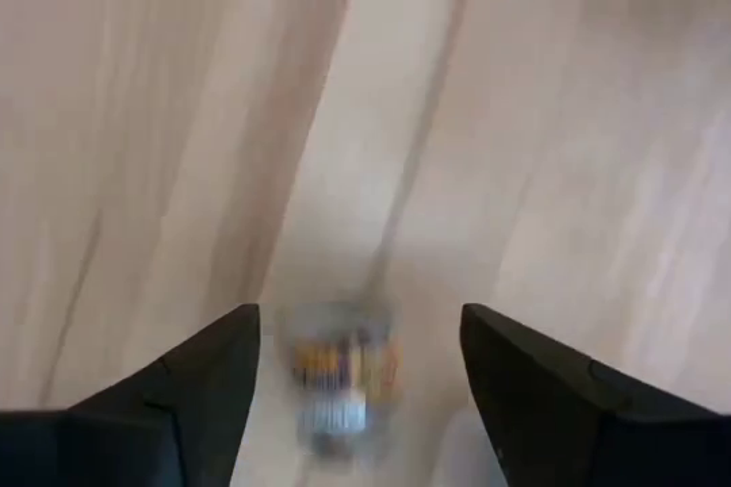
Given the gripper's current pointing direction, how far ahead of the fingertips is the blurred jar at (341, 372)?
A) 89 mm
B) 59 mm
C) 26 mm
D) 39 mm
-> B)
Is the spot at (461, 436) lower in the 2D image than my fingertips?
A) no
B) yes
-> B)
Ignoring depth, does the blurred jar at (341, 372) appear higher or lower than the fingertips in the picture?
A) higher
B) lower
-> B)
